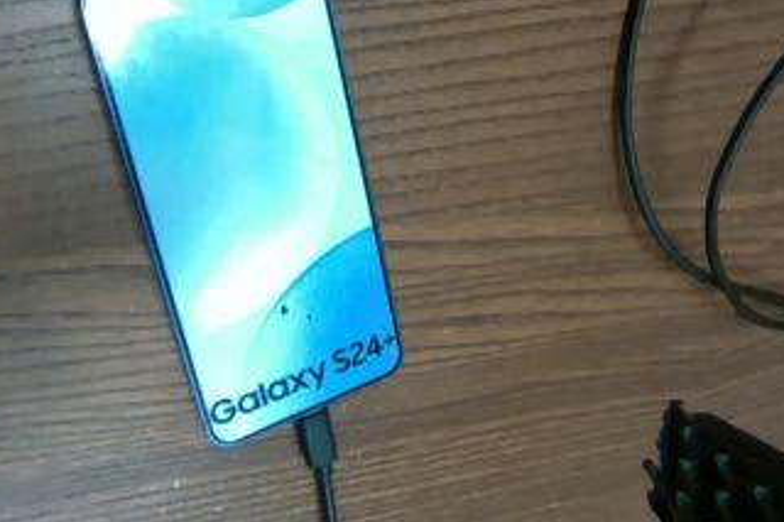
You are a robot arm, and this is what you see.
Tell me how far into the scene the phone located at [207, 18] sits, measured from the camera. 23.7 centimetres from the camera.
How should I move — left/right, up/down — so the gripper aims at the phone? Go 2.4 centimetres to the left and 0.6 centimetres up.
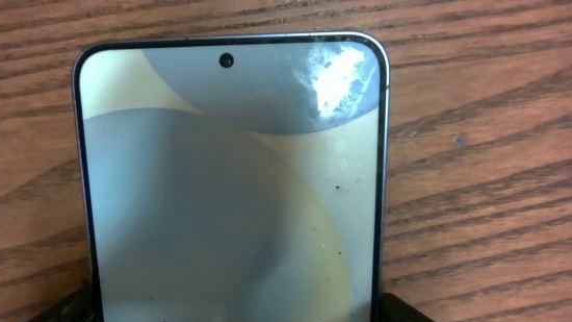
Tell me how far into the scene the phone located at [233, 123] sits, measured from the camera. 8.1 centimetres from the camera.
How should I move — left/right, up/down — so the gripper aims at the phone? Go 0.1 centimetres to the left and 5.0 centimetres up.
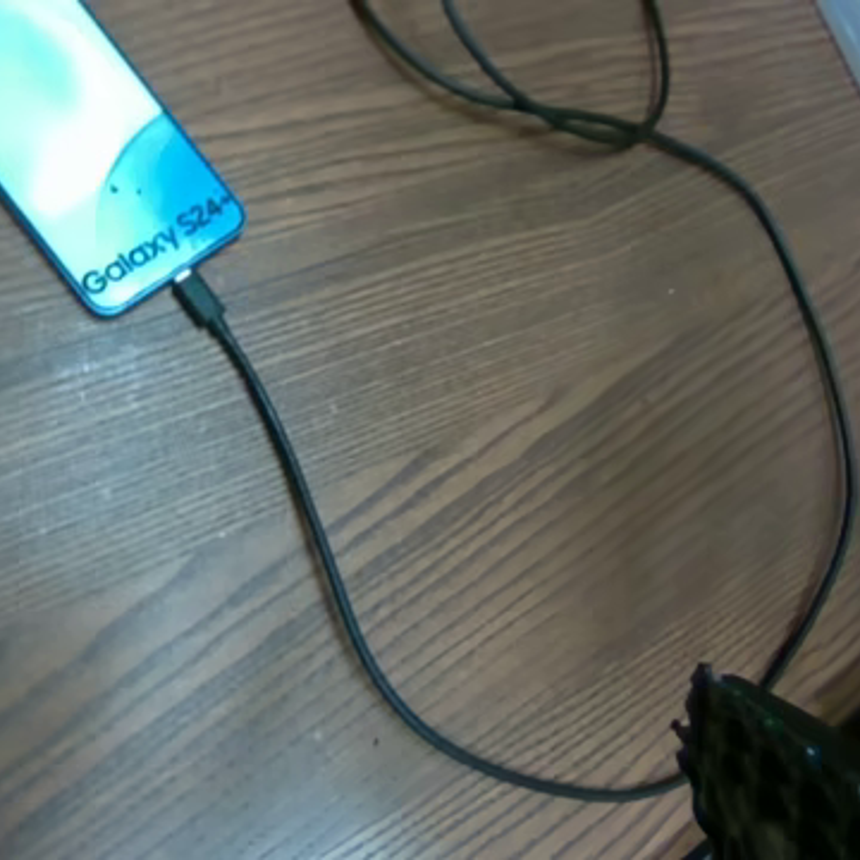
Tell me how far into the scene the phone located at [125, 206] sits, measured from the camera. 29.9 centimetres from the camera.
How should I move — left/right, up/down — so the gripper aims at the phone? Go 7.8 centimetres to the left and 1.8 centimetres up.
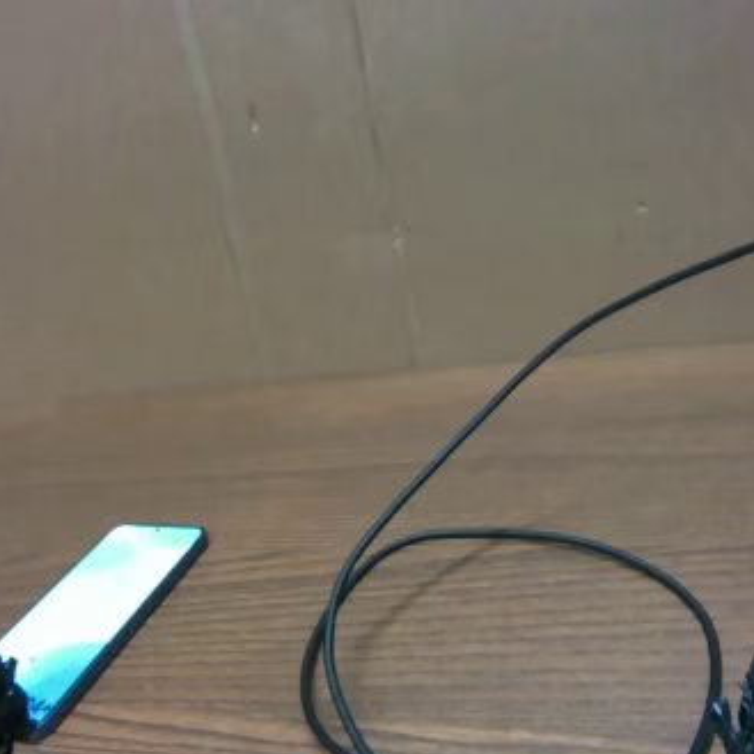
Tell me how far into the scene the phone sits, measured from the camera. 39.3 centimetres from the camera.
